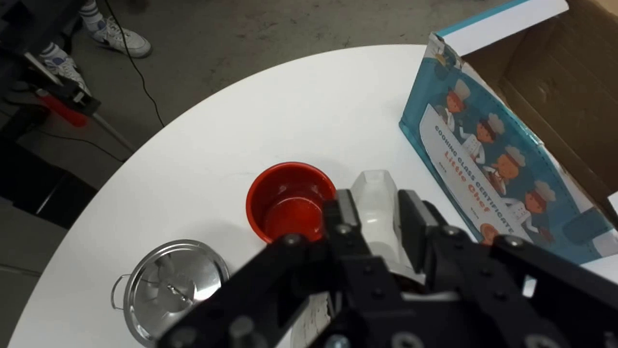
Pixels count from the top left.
Question: the depth at the jar seen at <378, 223>? [inches] No need to be exact. Leave out the unit.
Answer: 6

Question: the depth at the spot at <109, 36>? [inches] No need to be exact. Leave out the unit.
Answer: 61

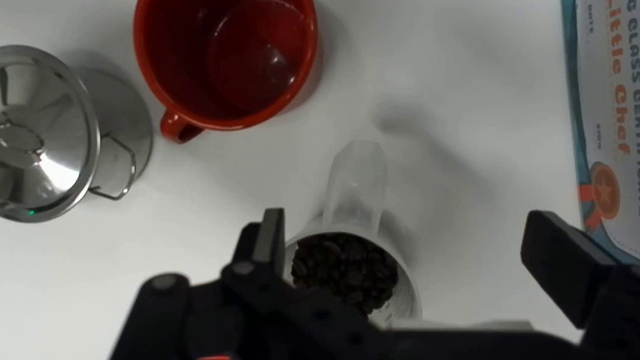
Question: the depth at the spot at <326, 133>? [inches] No need to be exact. Leave out the unit.
Answer: 12

Question: the depth at the spot at <203, 98>? [inches] No need to be exact. Leave out the unit.
Answer: 10

